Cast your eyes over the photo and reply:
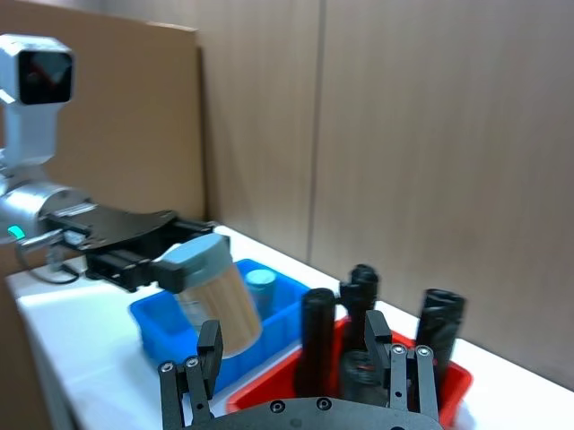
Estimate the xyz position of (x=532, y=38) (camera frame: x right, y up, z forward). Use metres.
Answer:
(0.302, 0.217, 0.429)

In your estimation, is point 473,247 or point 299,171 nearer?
point 473,247

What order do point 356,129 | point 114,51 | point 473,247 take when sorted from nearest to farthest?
point 473,247
point 356,129
point 114,51

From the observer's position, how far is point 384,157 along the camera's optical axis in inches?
23.89

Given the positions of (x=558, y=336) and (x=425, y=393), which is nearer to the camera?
(x=425, y=393)

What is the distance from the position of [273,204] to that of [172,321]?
14.38 inches

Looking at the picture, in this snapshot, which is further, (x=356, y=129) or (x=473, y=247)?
(x=356, y=129)

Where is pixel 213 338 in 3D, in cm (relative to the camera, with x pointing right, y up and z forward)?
(-3.0, -5.1, 14.7)

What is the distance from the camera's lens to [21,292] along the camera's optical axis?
655mm

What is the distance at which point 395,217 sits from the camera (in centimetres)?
61.9

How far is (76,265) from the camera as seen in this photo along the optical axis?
0.773m

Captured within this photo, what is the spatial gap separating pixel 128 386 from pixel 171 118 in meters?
0.633

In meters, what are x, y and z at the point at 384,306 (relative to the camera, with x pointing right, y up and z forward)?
(0.186, -0.172, 0.663)

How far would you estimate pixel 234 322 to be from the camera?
9.73 inches

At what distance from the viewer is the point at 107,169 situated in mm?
804

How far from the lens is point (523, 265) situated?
49.3 centimetres

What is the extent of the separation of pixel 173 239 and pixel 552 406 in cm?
52.7

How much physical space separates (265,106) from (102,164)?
1.285 ft

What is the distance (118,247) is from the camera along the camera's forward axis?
251mm

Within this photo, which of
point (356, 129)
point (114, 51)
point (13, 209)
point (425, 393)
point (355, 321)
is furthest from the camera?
point (114, 51)

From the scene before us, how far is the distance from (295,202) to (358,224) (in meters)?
0.163

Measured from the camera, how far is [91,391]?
45.4 cm

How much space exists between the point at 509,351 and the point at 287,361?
360 mm
